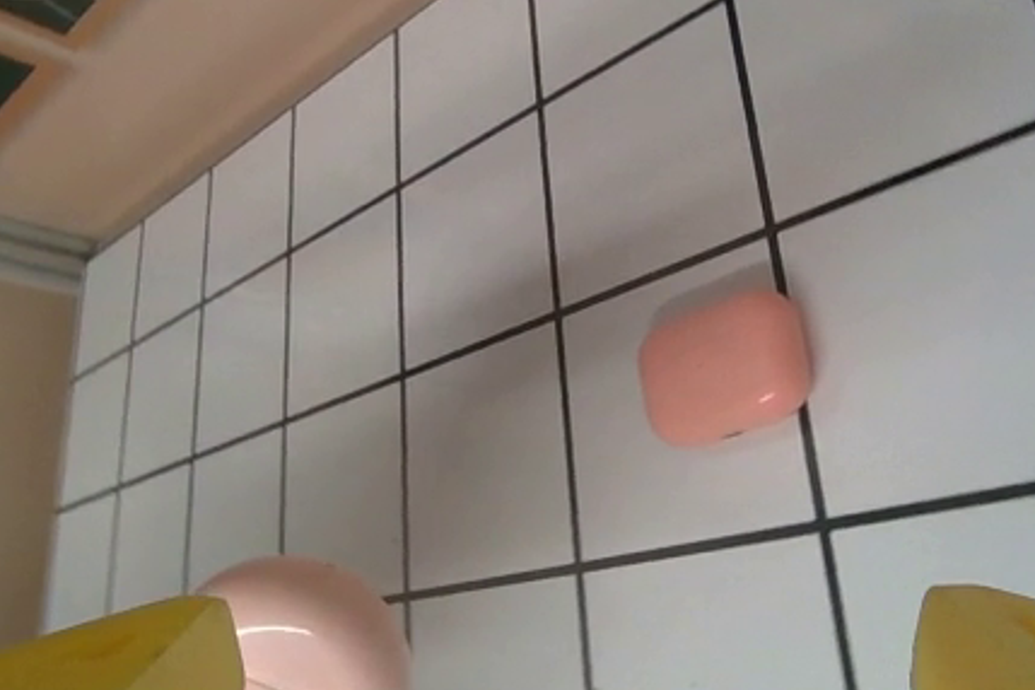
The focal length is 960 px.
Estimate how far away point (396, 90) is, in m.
0.510
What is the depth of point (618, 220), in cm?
37.7
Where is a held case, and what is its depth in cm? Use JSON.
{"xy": [302, 671], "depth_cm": 17.4}
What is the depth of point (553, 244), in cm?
40.0
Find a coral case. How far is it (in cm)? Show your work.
Pixel: (722, 365)
Edges: (639, 386), (811, 348)
Apparent size = √((811 - 639)² + (386 - 348)²) = 176 px
True size ≈ 6.0 cm
Depth = focal length × true size / apparent size = 960 × 6.0 / 176 = 32.7 cm
